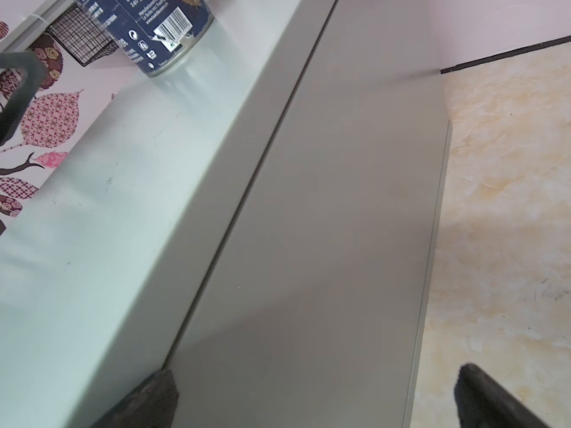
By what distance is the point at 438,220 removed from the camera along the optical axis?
40.7 centimetres

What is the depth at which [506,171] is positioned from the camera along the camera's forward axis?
1.279ft

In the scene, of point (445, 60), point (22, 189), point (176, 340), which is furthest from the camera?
point (22, 189)

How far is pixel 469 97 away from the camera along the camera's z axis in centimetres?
49.0

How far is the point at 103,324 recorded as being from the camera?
0.093 metres

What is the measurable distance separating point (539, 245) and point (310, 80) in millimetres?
352

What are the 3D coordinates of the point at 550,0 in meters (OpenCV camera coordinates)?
(0.442, -0.333, 0.444)

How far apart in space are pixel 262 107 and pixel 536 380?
35.8cm

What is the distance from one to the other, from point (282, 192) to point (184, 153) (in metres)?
0.045

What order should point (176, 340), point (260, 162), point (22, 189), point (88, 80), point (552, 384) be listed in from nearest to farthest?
point (176, 340)
point (260, 162)
point (552, 384)
point (22, 189)
point (88, 80)

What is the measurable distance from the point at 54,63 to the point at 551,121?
995mm

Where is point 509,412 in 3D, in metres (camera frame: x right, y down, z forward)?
(0.055, 0.046, 0.067)

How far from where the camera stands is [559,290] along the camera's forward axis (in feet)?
0.959

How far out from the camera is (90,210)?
0.489 ft

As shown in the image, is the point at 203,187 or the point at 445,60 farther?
the point at 445,60

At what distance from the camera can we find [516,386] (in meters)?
0.276

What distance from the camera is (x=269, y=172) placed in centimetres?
13.5

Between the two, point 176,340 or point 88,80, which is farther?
point 88,80

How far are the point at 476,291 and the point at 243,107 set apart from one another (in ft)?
1.170

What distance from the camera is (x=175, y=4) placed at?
210 millimetres

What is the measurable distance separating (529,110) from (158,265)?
55.0cm

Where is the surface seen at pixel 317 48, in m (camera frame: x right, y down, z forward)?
(0.018, -0.087, 0.163)

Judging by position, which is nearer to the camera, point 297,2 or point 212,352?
point 212,352
